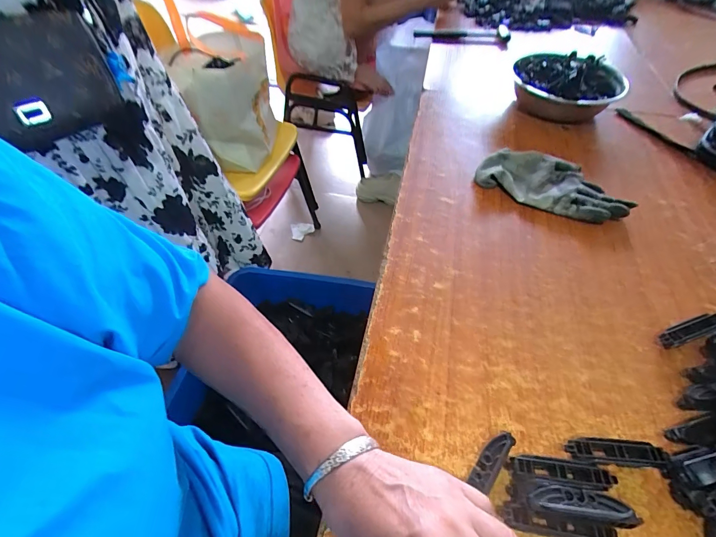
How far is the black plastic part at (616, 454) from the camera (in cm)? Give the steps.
Opposite edges: (564, 446), (669, 458)
True span: about 9.0 cm
Apparent span = sqrt((669 - 564)^2 + (458 - 446)^2) = 106 px
Focal length: about 370 px
Depth = focal length * true span / apparent span = 370 * 9.0 / 106 = 31.4 cm
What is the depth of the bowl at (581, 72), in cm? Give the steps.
Opposite edges: (514, 91), (629, 85)
True span: about 21.9 cm
Apparent span = sqrt((629 - 514)^2 + (91 - 85)^2) = 115 px
Depth = focal length * true span / apparent span = 370 * 21.9 / 115 = 70.5 cm
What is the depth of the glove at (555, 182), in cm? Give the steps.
Opposite edges: (480, 163), (630, 213)
True span: about 23.4 cm
Apparent span = sqrt((630 - 480)^2 + (213 - 163)^2) = 158 px
Depth = focal length * true span / apparent span = 370 * 23.4 / 158 = 54.8 cm
